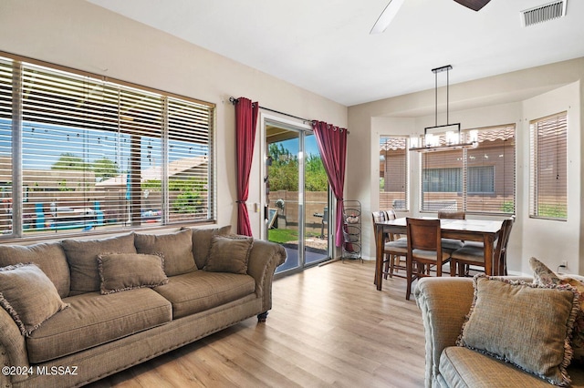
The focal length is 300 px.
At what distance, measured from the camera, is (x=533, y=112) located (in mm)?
4504

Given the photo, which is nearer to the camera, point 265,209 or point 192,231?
point 192,231

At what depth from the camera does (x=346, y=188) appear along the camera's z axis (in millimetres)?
5957

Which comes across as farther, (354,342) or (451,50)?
(451,50)

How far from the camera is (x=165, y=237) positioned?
2.89m

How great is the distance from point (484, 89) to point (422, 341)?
3.85m

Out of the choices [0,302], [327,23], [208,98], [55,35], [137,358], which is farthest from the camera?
[208,98]

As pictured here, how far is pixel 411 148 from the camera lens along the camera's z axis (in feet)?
13.9

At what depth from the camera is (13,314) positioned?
1.67 metres

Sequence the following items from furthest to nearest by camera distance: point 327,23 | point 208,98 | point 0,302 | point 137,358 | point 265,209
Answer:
point 265,209
point 208,98
point 327,23
point 137,358
point 0,302

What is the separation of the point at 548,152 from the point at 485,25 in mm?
2440

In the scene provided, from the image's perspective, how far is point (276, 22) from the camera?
9.73ft

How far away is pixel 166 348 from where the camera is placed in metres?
2.23

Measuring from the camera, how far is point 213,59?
11.9 feet

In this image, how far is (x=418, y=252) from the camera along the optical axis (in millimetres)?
3660

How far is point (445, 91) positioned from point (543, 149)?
1646mm

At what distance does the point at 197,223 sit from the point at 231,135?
3.92 ft

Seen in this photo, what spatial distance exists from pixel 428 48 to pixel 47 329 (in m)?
4.36

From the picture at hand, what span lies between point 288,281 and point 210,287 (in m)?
1.90

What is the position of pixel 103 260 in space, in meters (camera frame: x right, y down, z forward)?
(-1.50, 0.53, 2.36)

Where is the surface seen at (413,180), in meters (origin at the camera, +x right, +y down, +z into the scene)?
(2.34, -0.25, 5.73)

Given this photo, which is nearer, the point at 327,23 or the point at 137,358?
the point at 137,358

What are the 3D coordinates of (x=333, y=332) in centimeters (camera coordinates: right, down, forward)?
(38, 126, 270)
